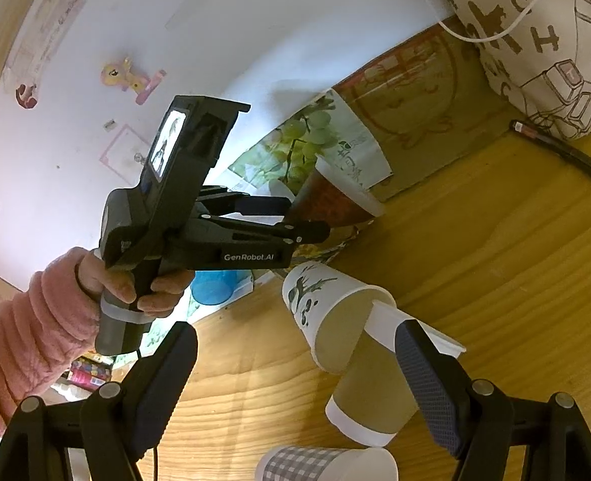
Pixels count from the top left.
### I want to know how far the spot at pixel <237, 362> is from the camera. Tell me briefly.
About 34 centimetres from the camera.

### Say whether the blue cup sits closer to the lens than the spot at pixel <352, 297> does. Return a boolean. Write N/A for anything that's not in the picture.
False

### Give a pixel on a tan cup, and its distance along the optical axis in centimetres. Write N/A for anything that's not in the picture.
<369, 389>, 17 centimetres

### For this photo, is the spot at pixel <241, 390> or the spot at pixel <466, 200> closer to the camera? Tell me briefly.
I'd say the spot at pixel <466, 200>.

